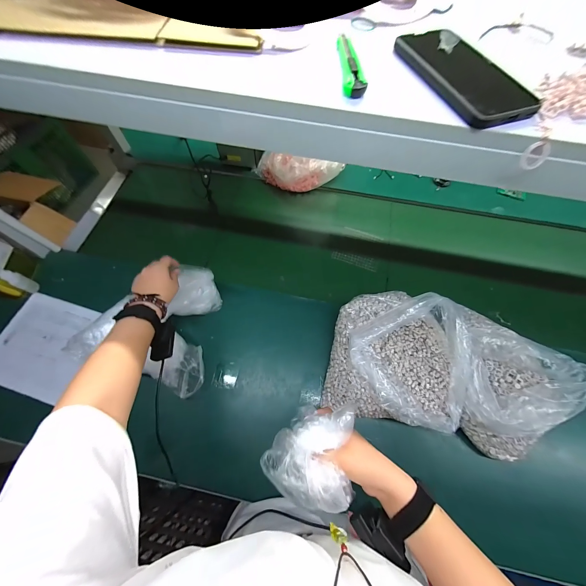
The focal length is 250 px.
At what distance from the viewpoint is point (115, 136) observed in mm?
811

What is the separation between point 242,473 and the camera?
49.2cm

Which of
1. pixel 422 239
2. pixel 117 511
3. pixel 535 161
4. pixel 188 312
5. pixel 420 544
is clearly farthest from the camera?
pixel 422 239

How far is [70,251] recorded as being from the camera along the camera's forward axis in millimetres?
714

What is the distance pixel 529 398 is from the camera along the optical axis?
481 millimetres

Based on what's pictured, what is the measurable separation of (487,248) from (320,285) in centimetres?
108.9

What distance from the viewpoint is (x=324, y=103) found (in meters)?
0.26

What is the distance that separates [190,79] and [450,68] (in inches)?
14.35

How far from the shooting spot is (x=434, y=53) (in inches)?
14.23

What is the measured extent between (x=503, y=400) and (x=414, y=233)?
106.2 centimetres

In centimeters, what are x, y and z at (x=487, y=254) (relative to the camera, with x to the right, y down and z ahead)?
(98.4, -19.4, 125.5)

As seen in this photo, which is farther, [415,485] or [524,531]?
[524,531]

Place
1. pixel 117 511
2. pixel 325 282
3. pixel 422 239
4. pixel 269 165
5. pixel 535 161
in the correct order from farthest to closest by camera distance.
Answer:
1. pixel 422 239
2. pixel 269 165
3. pixel 325 282
4. pixel 535 161
5. pixel 117 511

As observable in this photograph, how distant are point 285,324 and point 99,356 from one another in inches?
15.37

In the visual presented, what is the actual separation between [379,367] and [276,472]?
284 millimetres

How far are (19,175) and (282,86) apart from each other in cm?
188.6

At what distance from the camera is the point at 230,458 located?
1.649ft

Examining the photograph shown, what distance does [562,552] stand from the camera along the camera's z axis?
64.6cm

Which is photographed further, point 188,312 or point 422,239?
point 422,239

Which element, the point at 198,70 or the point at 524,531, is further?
the point at 524,531

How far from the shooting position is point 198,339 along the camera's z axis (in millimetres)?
591

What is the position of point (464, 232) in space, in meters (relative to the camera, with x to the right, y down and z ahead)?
(0.865, -0.305, 1.255)

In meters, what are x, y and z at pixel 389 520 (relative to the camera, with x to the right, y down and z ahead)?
(0.112, 0.264, 0.288)
